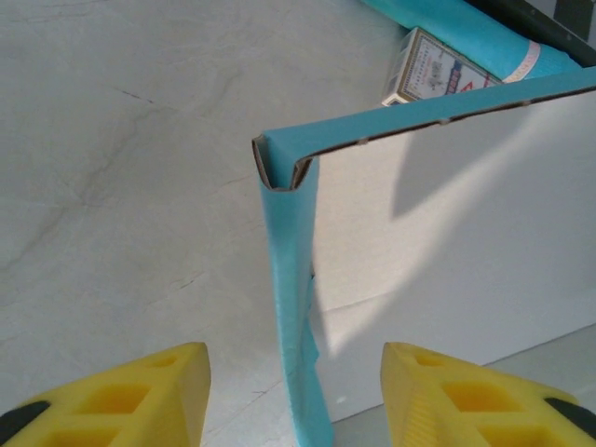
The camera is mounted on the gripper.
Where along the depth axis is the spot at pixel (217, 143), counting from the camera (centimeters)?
22.6 centimeters.
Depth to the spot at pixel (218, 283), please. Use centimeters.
21.7 centimeters.
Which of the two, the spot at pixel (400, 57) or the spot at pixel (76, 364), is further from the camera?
The spot at pixel (400, 57).
